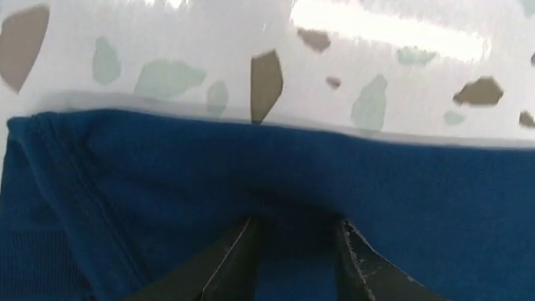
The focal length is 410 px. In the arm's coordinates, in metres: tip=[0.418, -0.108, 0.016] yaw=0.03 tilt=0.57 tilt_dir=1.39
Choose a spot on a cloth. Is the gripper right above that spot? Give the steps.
Cloth: pixel (114, 195)
Where the gripper would land: (293, 220)
Offset right in the image ≈ -0.062 m
Offset up in the image ≈ 0.013 m
Image right, in the arm's axes = (cos(yaw), sin(yaw)) = (cos(0.03), sin(0.03)) = (1.000, 0.030)
Image up, in the arm's axes = (-sin(yaw), cos(yaw)) = (-0.030, 1.000)
Move = offset right × image right + offset up × image up = -0.062 × (1.000, 0.030) + 0.013 × (-0.030, 1.000) = (-0.062, 0.011) m
Target = tip + move = (0.418, -0.108) + (-0.062, 0.011) = (0.356, -0.097) m
Length of the move = √((-0.062)² + 0.011²) = 0.063 m
Lined up (within 0.02 m)? 0.063 ≥ 0.02, so no
